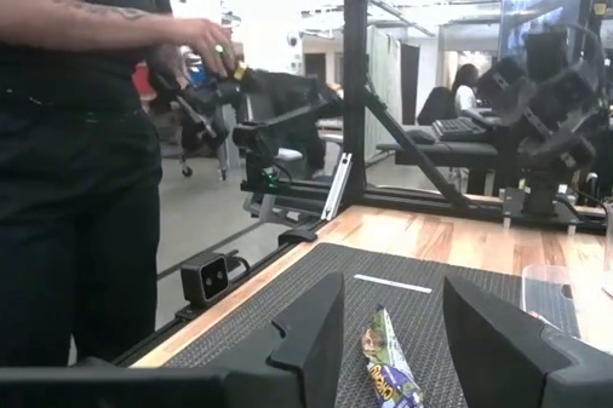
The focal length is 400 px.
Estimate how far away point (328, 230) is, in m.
0.70
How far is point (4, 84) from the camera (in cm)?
51.7
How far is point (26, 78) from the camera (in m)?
0.53
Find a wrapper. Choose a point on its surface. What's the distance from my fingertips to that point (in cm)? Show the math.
Where the fingertips would meet: pixel (395, 287), depth ≈ 10.9 cm
Wrapper: pixel (397, 391), depth ≈ 29.9 cm
Ahead = object depth - fingertip depth = 29.9 - 10.9 = 19.0 cm
Right of the fingertips ≈ 2.0 cm
Down from the fingertips ≈ 11.2 cm
Straight-line distance = √(ahead² + right² + down²) = √(19.0² + 2.0² + 11.2²) = 22.1 cm
